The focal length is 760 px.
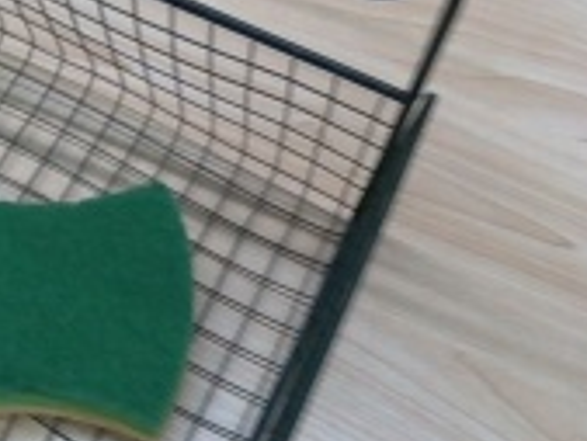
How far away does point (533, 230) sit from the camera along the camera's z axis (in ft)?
0.906

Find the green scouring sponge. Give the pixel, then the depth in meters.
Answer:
[53, 300], 0.210 meters

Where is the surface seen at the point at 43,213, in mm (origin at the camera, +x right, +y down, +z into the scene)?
(-76, -2, 223)

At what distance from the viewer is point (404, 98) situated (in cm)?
20.2

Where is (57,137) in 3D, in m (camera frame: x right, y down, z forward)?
(-0.085, -0.030, 0.267)

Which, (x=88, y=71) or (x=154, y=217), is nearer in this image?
(x=154, y=217)

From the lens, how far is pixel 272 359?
0.787 feet

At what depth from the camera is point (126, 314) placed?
21.1 cm

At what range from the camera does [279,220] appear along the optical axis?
0.264 meters

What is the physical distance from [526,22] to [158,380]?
217mm

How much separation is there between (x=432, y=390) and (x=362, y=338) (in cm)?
2.7

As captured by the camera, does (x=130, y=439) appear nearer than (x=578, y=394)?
Yes

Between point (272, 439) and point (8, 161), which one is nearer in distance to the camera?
point (272, 439)

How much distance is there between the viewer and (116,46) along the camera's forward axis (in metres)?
0.289

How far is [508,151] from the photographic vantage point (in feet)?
0.955

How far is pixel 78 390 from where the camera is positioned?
7.89 inches

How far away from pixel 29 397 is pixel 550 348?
0.166 metres

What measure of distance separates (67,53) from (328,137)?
0.105 m
